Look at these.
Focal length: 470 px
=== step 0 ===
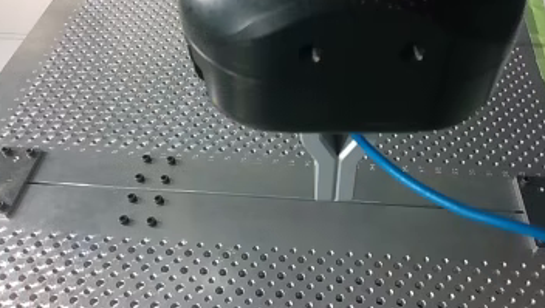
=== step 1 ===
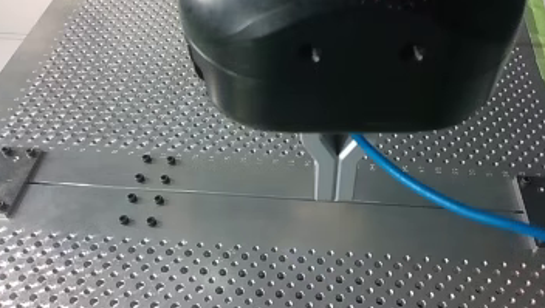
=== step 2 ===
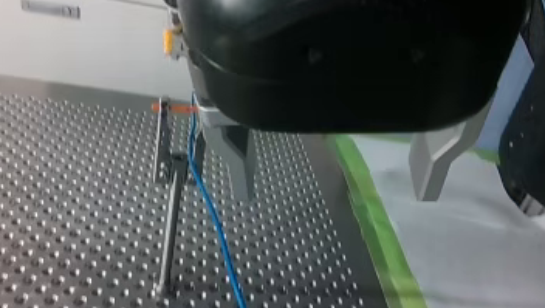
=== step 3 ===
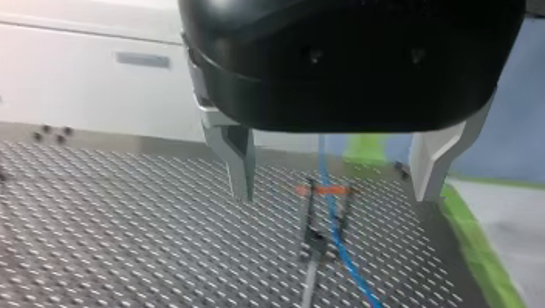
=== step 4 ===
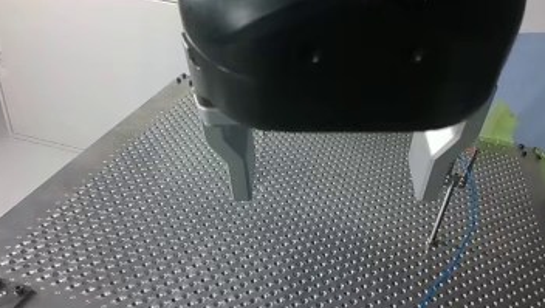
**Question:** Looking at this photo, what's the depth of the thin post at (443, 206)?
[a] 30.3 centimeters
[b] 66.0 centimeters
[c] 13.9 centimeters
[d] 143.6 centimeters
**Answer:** [b]

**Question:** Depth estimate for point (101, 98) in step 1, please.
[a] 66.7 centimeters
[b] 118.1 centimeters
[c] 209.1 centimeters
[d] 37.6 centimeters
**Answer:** [a]

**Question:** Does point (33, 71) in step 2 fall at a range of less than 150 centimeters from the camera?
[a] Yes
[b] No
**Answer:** [a]

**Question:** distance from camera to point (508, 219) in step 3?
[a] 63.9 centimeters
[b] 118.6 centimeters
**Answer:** [a]

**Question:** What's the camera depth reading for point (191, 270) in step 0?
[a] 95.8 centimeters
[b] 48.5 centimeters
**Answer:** [b]

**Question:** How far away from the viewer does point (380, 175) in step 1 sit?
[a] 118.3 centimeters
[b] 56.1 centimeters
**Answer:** [b]

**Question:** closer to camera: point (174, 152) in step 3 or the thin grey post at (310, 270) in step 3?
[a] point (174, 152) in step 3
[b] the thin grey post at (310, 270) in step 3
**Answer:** [b]

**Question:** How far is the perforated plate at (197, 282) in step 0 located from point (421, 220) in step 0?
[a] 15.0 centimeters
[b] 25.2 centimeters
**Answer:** [b]

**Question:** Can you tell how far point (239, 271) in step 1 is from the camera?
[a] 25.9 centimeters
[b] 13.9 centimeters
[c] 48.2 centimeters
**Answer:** [c]

